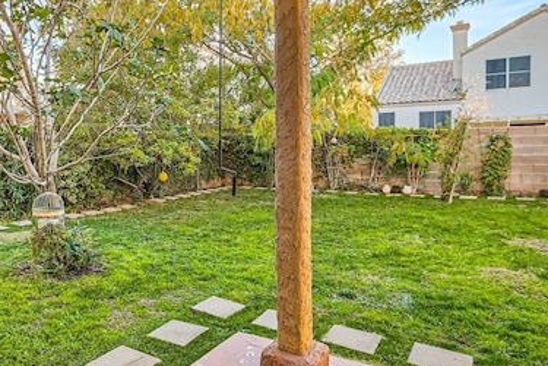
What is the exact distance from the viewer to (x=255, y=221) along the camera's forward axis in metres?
6.36

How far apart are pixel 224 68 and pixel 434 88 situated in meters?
10.6

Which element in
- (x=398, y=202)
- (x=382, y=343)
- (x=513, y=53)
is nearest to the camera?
(x=382, y=343)

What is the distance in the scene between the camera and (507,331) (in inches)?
120

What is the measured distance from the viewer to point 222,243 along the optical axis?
5.00 m

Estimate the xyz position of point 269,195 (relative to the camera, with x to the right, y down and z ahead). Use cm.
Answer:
(-16, 26, 925)

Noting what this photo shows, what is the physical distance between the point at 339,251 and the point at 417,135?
5468 millimetres

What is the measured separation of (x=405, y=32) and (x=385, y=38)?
327mm

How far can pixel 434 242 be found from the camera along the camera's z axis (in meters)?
5.39

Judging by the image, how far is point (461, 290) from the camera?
3.77 metres

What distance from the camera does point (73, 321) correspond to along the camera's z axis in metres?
2.72

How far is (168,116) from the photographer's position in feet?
23.5

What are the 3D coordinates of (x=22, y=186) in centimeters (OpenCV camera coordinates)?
(-402, 7, 603)

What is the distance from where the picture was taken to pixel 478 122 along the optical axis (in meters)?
9.09

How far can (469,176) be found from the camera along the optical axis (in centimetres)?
917

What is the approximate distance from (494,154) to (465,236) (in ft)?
13.3

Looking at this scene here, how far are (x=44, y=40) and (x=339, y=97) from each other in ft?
17.7

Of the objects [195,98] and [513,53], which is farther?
[513,53]

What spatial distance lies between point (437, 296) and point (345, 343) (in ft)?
4.09

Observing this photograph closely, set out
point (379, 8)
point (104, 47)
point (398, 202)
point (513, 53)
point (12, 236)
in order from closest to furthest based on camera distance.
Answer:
point (104, 47) → point (12, 236) → point (379, 8) → point (398, 202) → point (513, 53)

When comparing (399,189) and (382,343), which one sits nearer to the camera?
(382,343)

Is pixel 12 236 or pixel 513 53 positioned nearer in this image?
pixel 12 236

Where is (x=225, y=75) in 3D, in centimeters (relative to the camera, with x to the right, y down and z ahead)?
(-111, -240, 907)
